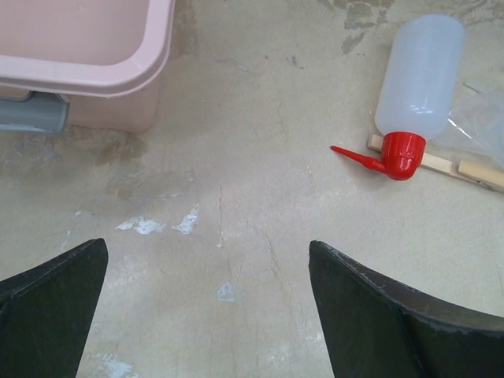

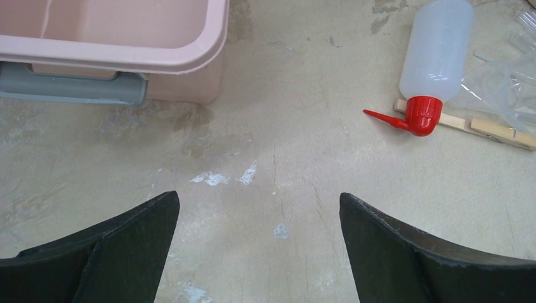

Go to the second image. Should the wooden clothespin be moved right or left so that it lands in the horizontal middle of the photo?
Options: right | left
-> left
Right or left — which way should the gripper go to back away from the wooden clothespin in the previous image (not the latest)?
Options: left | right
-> left
